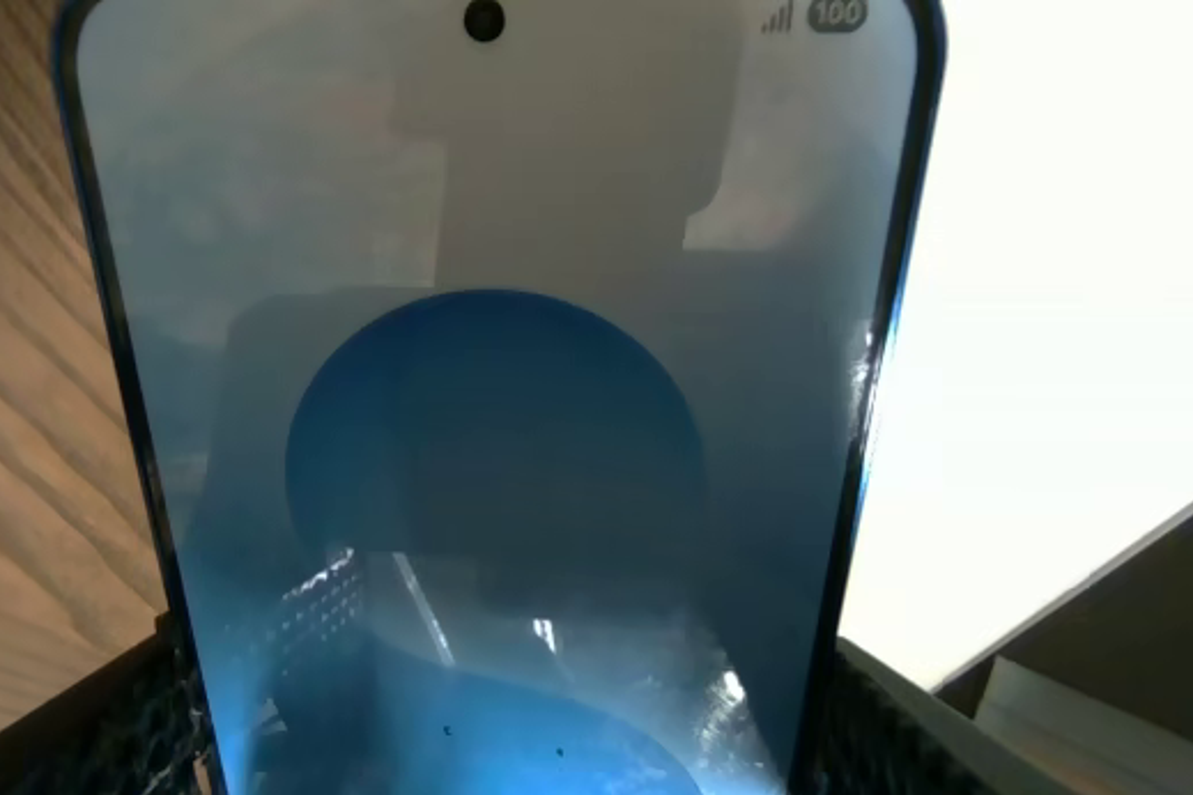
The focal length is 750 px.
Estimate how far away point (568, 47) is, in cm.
6.3
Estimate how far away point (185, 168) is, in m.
0.07
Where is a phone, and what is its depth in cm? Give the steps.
Position in the image: (497, 230)
Opposite edges: (127, 413), (867, 413)
Apparent size = 867 − 127 = 740 px
Physical size ≈ 7.5 cm
Distance from the camera = focal length × physical size / apparent size = 750 × 7.5 / 740 = 7.6 cm
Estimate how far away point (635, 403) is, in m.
0.07
